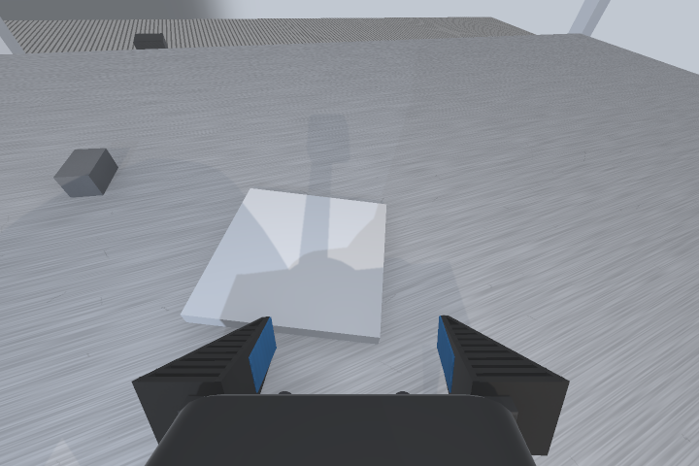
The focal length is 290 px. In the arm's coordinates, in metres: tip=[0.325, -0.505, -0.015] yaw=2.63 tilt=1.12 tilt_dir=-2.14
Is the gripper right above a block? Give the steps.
Block: at (86, 173)
Spot straight below the gripper: (353, 345)
Offset right in the image ≈ -0.178 m
Offset up in the image ≈ 0.098 m
Image right, in the arm's axes = (cos(yaw), sin(yaw)) = (cos(2.63), sin(2.63)) = (-0.872, 0.490)
Image up, in the arm's axes = (-sin(yaw), cos(yaw)) = (-0.490, -0.872)
Move = offset right × image right + offset up × image up = -0.178 × (-0.872, 0.490) + 0.098 × (-0.490, -0.872) = (0.107, -0.173) m
Target = tip + move = (0.325, -0.505) + (0.107, -0.173) = (0.432, -0.678) m
Distance to move = √(0.107² + (-0.173)²) = 0.203 m
Lined up (within 0.02 m)? 0.203 ≥ 0.02, so no
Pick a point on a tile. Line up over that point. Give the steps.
Tile: at (297, 268)
Spot straight below the gripper: (353, 345)
Offset right in the image ≈ -0.033 m
Offset up in the image ≈ 0.039 m
Image right, in the arm's axes = (cos(yaw), sin(yaw)) = (cos(2.63), sin(2.63)) = (-0.872, 0.490)
Image up, in the arm's axes = (-sin(yaw), cos(yaw)) = (-0.490, -0.872)
Move = offset right × image right + offset up × image up = -0.033 × (-0.872, 0.490) + 0.039 × (-0.490, -0.872) = (0.010, -0.050) m
Target = tip + move = (0.325, -0.505) + (0.010, -0.050) = (0.335, -0.555) m
Distance to move = √(0.010² + (-0.050)²) = 0.051 m
Lined up before the move (within 0.02 m)? 0.051 ≥ 0.02, so no
